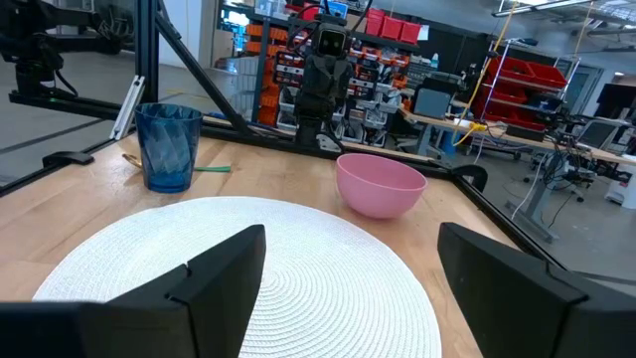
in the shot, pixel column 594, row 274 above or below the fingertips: below
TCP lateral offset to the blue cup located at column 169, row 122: 21 cm to the left
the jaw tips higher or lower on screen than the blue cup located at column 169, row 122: lower
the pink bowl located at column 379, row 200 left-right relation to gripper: right
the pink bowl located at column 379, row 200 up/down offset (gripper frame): 14 cm down
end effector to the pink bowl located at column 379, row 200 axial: 34 cm
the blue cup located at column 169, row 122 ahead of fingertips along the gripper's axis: 33 cm
